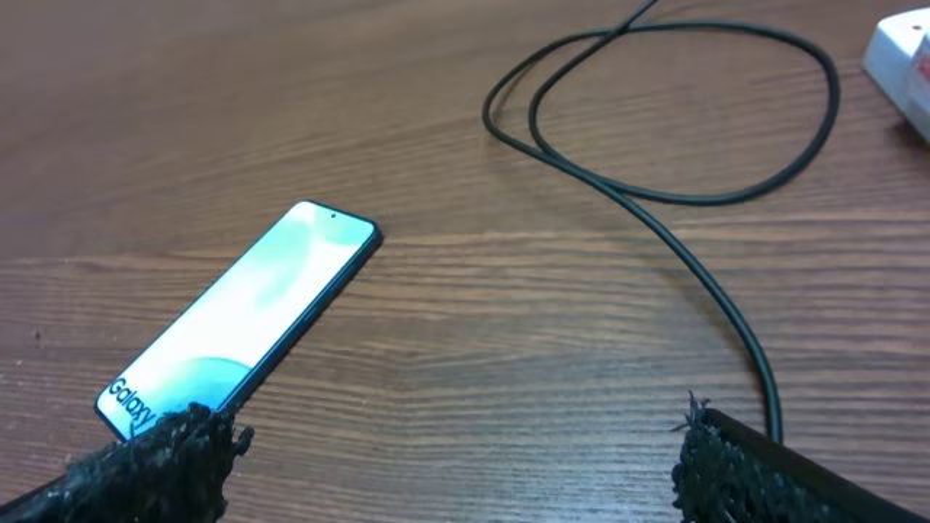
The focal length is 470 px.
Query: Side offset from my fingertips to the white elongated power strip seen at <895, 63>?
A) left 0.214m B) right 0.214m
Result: B)
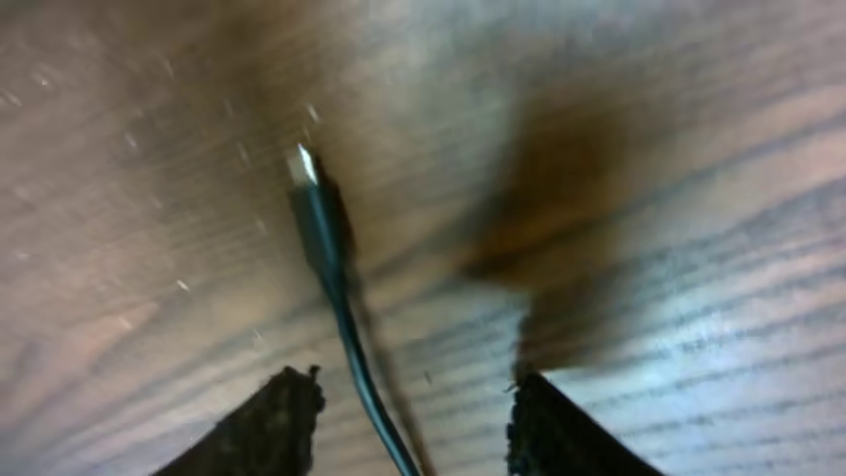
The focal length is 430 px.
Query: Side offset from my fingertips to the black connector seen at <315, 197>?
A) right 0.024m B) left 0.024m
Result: B)
